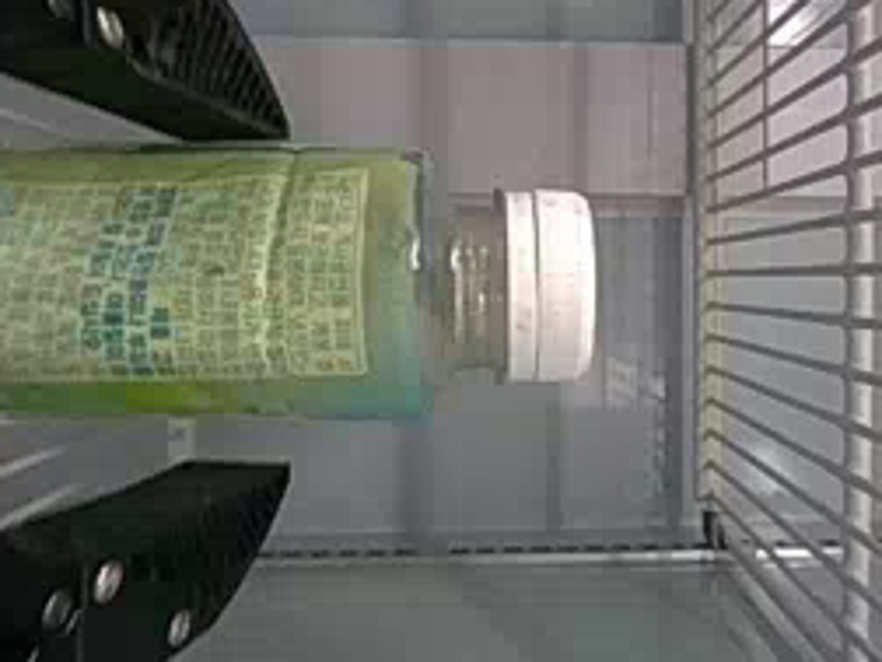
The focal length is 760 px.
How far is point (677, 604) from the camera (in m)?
0.339
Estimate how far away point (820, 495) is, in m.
0.432
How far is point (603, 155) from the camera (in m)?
0.414
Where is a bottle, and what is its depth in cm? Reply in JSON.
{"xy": [225, 278], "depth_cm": 13.4}
